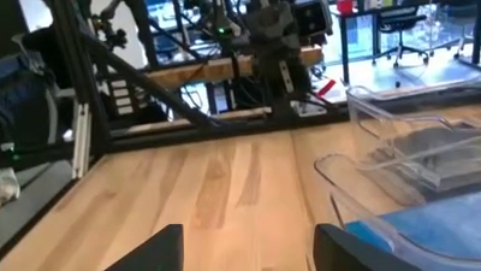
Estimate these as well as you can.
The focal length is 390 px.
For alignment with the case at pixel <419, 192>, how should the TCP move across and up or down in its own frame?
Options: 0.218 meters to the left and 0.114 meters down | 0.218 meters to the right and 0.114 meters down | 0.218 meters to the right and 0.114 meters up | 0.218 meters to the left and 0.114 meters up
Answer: 0.218 meters to the right and 0.114 meters down
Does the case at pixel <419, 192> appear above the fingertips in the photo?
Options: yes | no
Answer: yes
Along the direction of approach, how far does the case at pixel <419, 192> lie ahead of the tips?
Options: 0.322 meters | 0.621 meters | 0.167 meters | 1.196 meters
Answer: 0.322 meters
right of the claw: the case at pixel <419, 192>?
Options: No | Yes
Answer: Yes
